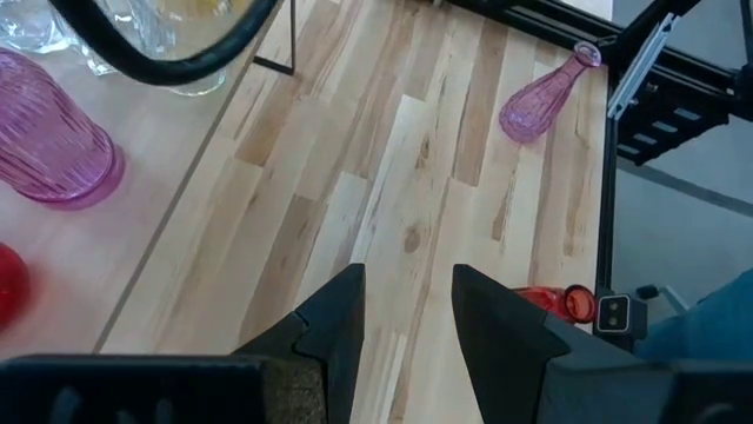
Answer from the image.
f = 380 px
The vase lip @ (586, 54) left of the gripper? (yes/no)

No

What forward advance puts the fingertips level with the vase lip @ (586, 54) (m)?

Around 0.357 m forward.

